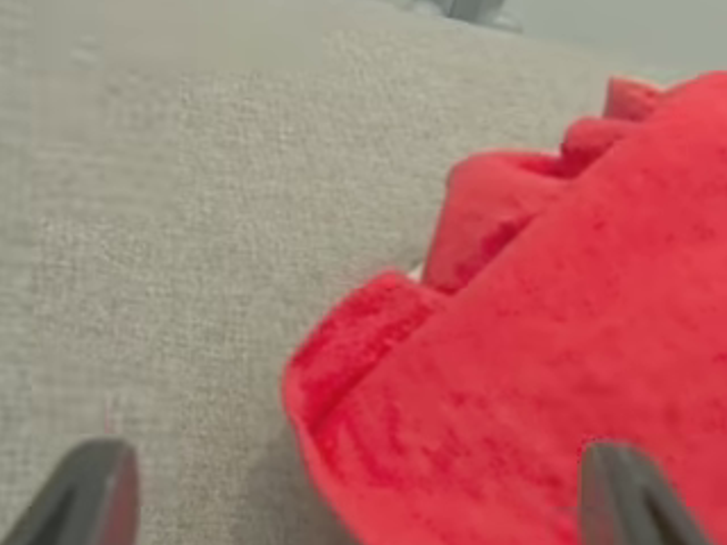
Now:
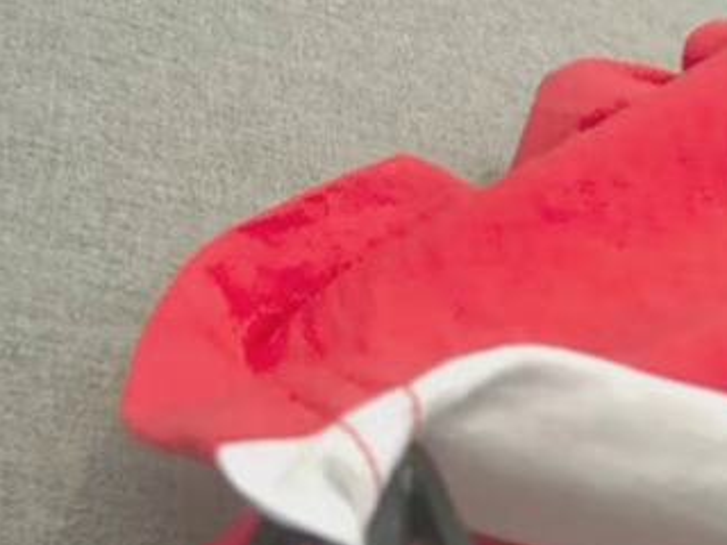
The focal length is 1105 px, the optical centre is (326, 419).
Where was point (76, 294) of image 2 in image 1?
[93, 369]
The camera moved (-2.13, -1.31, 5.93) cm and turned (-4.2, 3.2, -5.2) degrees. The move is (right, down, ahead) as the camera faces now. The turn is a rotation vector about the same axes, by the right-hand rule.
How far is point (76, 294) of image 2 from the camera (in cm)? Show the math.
Match in image 1: (93, 369)
Lens distortion: small
Without the rotation = (93, 369) rotated by (4.2, -3.2, 5.2) degrees = (35, 262)
Parallax in x = 35 - 76 = -41 px
Pixels from centre = 35 - 326 = -291 px
Depth = (focal length · move right - pixels from centre · move ahead) / parallax = (1105 · (-2.13) - (-291) · 5.93) / (-41) = (-2353.65 - (-1725.63)) / (-41) = -628.02 / (-41) = 15.3 cm
